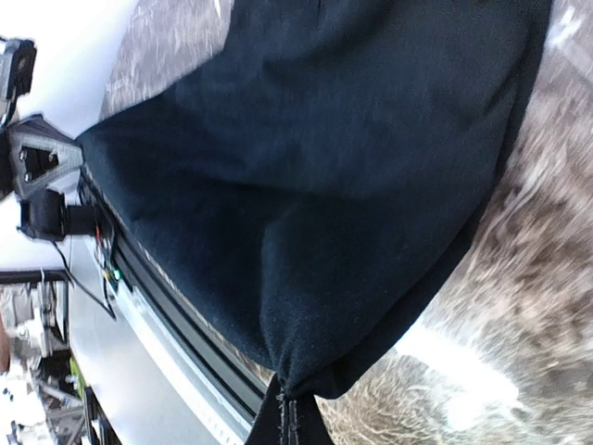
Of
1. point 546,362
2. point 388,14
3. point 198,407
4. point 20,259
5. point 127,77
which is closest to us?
point 546,362

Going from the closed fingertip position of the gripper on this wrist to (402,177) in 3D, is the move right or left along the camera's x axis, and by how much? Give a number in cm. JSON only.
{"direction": "right", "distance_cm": 6.5}

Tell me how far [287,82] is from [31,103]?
60.0 cm

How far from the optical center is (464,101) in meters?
0.154

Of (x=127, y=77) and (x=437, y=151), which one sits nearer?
(x=437, y=151)

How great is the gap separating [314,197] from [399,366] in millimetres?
126

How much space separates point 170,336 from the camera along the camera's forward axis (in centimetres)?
35.6

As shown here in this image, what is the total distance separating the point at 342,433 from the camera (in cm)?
21.0

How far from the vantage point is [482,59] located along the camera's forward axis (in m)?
0.146

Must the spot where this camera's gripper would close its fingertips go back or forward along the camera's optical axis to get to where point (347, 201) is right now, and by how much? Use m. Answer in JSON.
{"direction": "forward", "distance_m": 0.097}

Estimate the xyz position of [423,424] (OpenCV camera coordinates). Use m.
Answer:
(0.092, 0.136, 0.172)

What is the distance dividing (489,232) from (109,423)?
0.820 metres

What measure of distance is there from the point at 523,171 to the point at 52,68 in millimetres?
756

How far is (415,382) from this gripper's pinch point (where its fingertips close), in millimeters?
130

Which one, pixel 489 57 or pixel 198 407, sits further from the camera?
pixel 198 407

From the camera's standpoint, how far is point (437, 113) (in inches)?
6.41

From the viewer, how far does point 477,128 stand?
0.149 metres

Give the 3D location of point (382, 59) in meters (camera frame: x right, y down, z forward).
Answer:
(0.062, -0.108, 0.184)

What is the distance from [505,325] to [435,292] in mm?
52

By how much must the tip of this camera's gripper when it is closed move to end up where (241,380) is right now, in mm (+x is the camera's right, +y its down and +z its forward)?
(-46, 100, 185)

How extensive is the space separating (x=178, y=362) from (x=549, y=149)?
41.0cm

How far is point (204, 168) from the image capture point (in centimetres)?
25.4

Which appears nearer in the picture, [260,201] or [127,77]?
[260,201]

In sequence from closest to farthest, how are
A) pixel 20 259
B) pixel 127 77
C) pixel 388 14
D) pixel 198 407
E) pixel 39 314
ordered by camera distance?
pixel 388 14
pixel 198 407
pixel 127 77
pixel 20 259
pixel 39 314

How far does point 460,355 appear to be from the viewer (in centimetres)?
16.2

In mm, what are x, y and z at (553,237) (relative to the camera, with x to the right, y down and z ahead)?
(145, 8, 132)

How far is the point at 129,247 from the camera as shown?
1.416 ft
